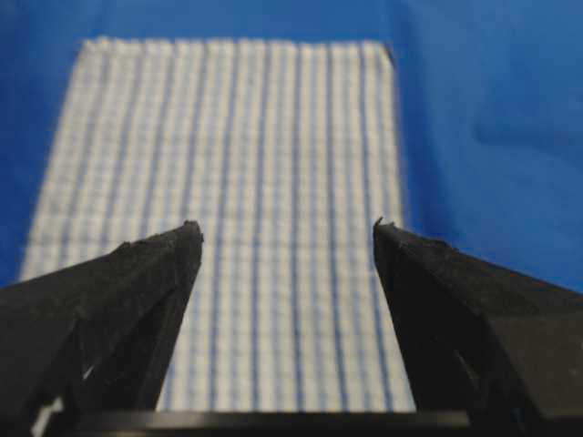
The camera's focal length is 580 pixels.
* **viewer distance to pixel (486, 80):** 51.0 centimetres
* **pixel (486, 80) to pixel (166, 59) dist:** 28.2 centimetres
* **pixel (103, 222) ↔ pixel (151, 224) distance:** 3.4 centimetres
